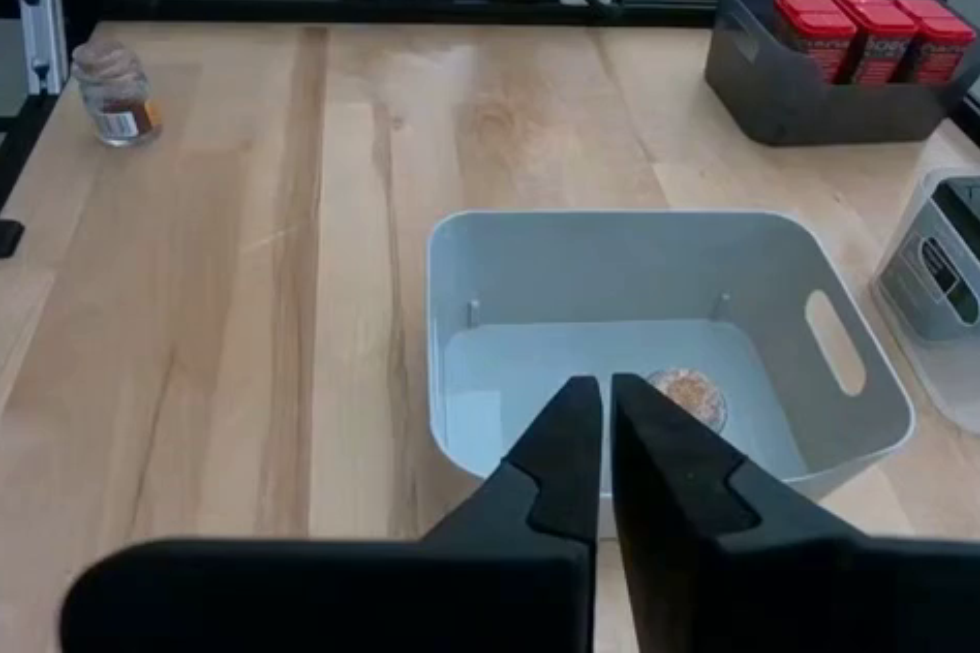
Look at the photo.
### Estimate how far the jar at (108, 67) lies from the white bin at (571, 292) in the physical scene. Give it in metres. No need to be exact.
0.32m

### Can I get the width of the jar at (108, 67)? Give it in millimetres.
39mm

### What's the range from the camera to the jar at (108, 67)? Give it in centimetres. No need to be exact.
41cm

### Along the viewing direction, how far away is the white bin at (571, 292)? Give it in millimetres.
373mm

